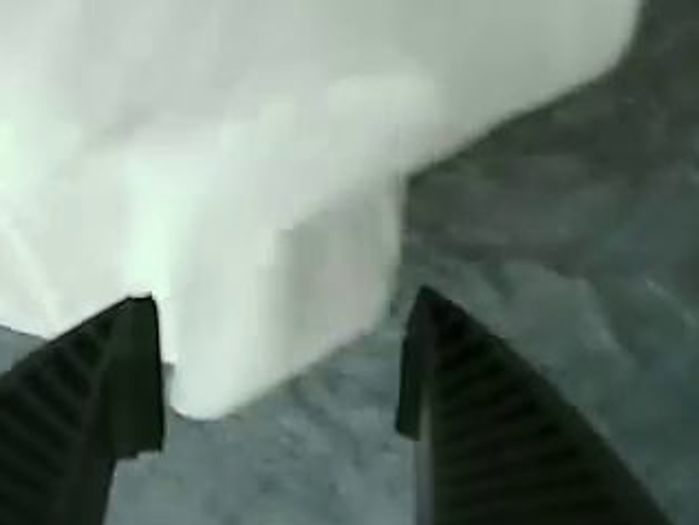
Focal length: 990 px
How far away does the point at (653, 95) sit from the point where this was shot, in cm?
18.8
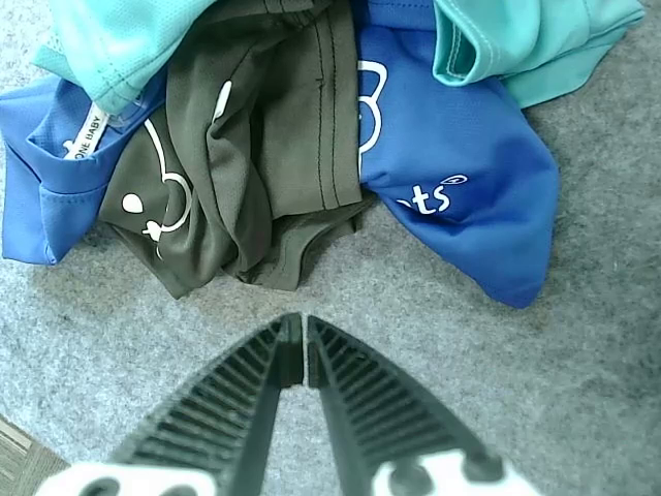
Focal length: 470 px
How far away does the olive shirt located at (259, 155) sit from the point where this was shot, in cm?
22.0
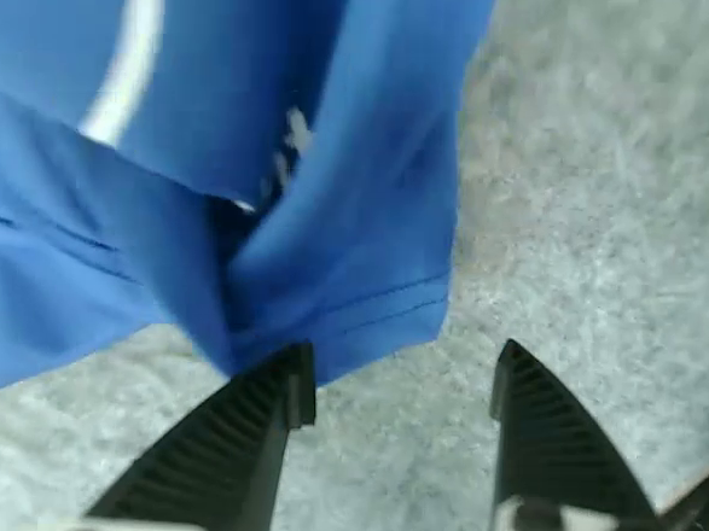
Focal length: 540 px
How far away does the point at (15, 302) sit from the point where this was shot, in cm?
15.1
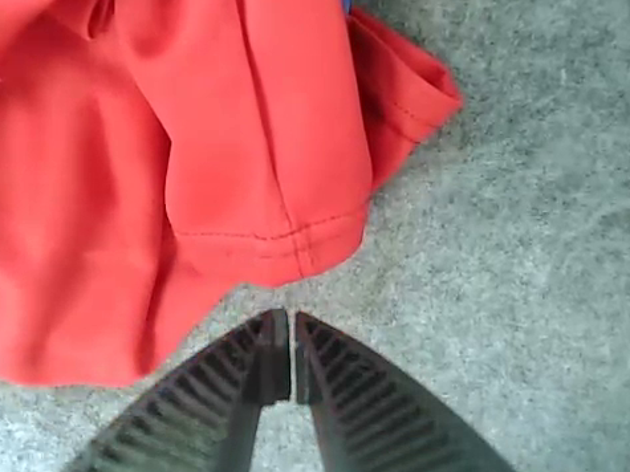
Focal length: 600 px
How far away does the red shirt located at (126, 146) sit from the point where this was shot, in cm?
17.1
